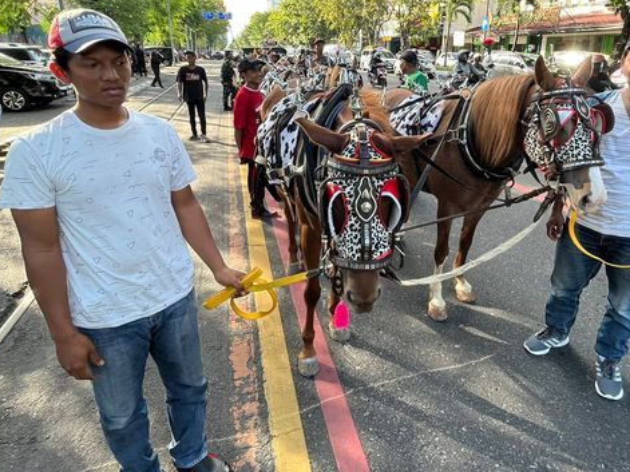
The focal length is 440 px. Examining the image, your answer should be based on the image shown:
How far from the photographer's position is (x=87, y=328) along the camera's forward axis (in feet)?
5.83

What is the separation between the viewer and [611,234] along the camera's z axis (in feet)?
7.58

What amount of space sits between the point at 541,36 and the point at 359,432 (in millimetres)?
35939

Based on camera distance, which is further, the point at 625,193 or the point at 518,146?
the point at 518,146

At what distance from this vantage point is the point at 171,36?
1446 inches

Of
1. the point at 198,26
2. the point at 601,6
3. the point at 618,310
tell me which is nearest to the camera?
the point at 618,310

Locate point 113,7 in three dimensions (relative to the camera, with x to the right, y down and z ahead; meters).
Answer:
(-8.70, -10.04, 19.95)

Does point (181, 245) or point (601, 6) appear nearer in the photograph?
point (181, 245)

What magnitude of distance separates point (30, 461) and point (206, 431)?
0.85 metres

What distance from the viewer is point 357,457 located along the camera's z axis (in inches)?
92.9

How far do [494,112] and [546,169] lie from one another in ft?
2.39

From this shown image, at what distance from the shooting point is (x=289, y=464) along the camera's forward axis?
7.70 ft

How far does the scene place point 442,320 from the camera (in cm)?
348

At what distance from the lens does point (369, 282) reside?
2.03m

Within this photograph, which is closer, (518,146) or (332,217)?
(332,217)

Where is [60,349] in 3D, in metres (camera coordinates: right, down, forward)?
(-0.91, 0.41, 1.72)

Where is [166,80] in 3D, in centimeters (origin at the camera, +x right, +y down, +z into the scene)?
(-838, -897, 2609)

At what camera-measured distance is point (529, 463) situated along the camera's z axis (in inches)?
88.7

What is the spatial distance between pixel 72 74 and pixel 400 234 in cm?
141

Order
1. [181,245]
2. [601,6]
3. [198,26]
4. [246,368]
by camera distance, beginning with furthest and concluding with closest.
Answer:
[198,26]
[601,6]
[246,368]
[181,245]

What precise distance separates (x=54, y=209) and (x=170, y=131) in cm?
54

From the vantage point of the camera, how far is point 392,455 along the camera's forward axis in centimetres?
236

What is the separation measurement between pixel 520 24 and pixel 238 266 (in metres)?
34.9
